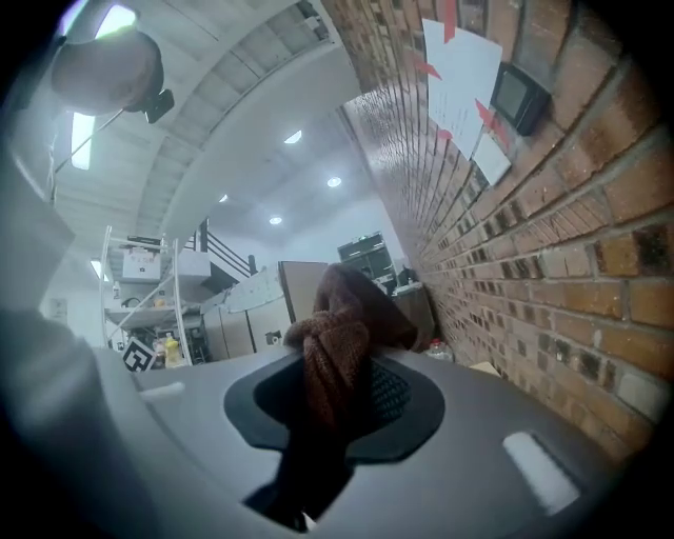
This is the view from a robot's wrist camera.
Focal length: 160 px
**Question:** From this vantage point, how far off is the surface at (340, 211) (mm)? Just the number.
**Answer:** 6085

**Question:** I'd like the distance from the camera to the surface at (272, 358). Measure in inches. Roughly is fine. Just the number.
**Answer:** 3

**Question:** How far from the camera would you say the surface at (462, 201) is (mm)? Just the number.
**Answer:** 436

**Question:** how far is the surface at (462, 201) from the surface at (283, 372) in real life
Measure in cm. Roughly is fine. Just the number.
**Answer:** 64

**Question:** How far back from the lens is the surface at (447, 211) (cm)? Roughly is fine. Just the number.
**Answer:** 60

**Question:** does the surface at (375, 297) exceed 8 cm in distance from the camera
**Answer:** Yes

